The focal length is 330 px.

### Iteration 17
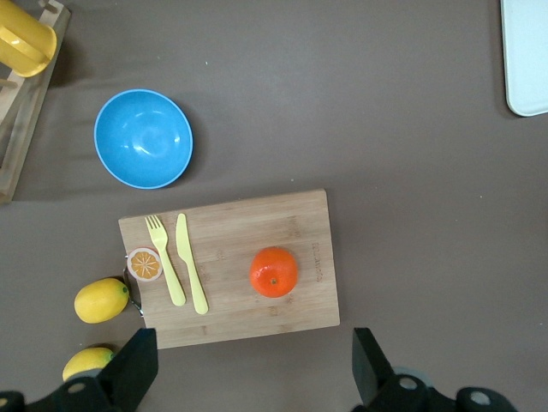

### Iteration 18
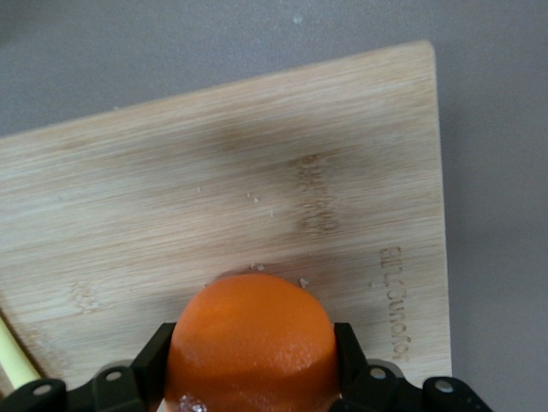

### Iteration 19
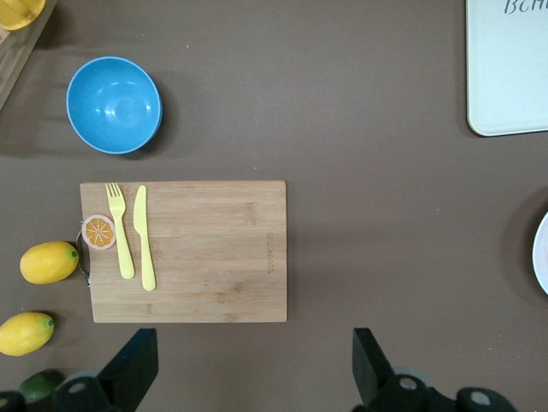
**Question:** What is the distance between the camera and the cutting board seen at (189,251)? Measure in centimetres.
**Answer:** 54.1

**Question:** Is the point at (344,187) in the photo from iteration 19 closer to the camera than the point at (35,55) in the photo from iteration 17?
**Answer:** No

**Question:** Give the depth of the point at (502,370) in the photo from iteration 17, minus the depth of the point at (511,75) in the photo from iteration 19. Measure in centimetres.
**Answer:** 10.2

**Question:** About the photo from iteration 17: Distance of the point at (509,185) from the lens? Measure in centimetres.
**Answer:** 53.0

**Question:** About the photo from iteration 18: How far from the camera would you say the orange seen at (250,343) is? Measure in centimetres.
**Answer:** 11.8

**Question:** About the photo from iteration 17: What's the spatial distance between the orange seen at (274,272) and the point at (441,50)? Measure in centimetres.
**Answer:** 40.6

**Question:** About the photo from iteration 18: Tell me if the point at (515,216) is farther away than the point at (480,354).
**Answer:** No

